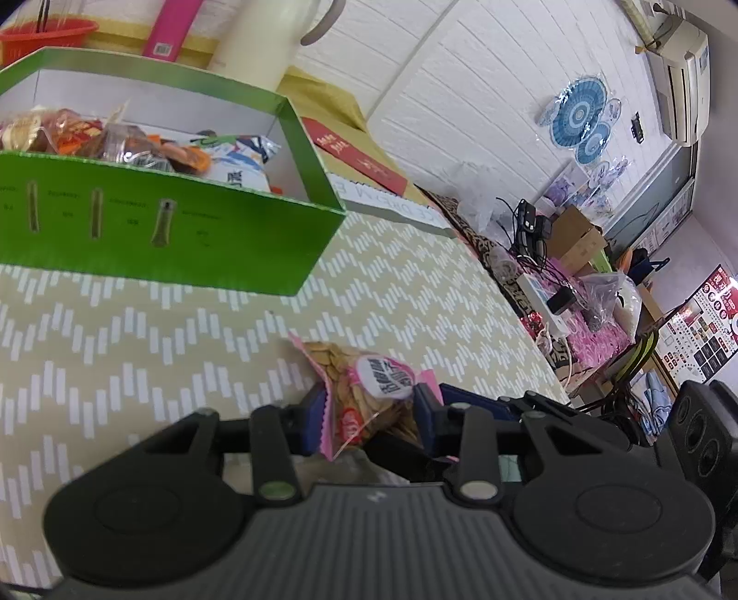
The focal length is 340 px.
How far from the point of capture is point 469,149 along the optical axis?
895 millimetres

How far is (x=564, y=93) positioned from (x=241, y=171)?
110.6cm

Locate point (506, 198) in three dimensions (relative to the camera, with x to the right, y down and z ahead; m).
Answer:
(0.388, -0.335, 0.972)

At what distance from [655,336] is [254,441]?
64.66 inches

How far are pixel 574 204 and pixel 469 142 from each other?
2.773 ft

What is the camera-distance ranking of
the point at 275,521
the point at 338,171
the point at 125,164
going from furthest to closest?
1. the point at 338,171
2. the point at 125,164
3. the point at 275,521

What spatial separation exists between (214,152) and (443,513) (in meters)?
0.217

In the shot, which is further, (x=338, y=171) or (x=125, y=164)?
(x=338, y=171)

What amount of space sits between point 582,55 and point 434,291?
102.4 centimetres

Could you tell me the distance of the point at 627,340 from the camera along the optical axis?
4.889ft

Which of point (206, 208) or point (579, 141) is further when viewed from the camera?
point (579, 141)

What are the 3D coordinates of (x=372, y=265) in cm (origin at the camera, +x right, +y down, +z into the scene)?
(-0.7, -3.7, 30.1)

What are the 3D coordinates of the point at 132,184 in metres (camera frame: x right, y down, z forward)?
(-0.107, -0.053, 0.113)

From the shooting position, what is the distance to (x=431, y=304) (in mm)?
314

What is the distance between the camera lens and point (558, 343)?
0.715 metres

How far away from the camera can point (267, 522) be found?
1.93 inches

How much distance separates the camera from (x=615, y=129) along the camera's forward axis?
1.059 m

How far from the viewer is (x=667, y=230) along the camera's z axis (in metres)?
2.429

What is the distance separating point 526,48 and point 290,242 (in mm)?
906

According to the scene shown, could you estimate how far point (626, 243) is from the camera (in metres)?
2.242

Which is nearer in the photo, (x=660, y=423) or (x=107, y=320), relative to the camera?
(x=107, y=320)

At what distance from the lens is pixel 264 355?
0.177 metres

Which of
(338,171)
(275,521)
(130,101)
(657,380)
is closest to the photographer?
(275,521)
